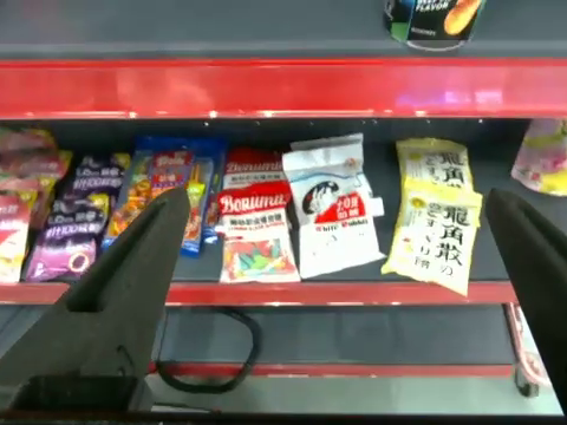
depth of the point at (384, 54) Approx. 265 millimetres
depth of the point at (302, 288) Approx. 629 millimetres
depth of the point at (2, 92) Approx. 294 millimetres
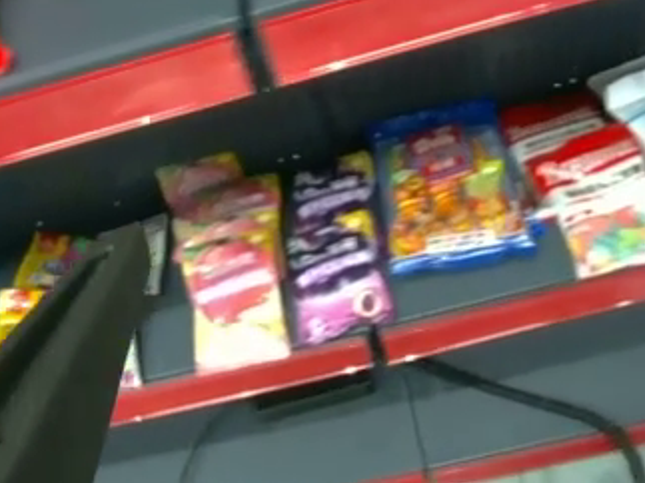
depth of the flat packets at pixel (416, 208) Approx. 780 millimetres
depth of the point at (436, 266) Approx. 747 millimetres
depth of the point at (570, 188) Approx. 742 millimetres
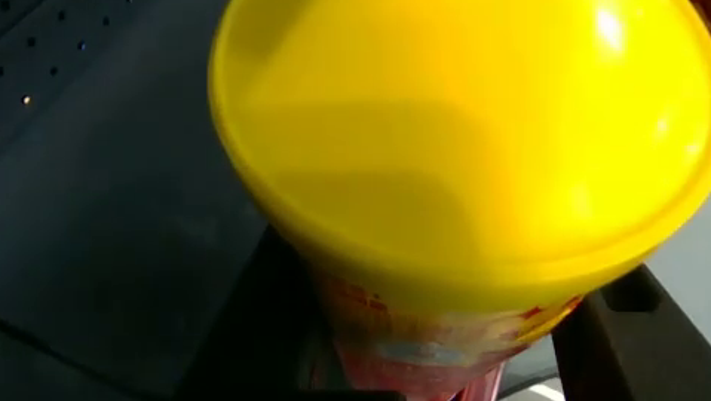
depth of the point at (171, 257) Approx. 275 millimetres
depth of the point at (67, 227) Approx. 283 millimetres
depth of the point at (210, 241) Approx. 279 millimetres
